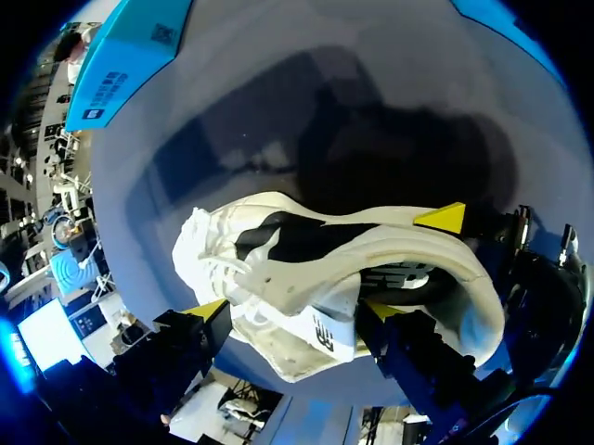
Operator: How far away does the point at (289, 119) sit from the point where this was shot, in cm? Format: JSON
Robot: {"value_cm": 16.2}
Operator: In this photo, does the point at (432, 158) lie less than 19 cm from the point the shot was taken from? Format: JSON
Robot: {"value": true}
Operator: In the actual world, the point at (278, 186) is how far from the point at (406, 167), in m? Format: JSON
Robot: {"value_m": 0.118}
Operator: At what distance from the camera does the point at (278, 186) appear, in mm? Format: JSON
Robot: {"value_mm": 184}
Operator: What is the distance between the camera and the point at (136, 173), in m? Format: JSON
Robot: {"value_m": 0.259}
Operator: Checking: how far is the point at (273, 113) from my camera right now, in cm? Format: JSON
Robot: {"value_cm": 16.5}
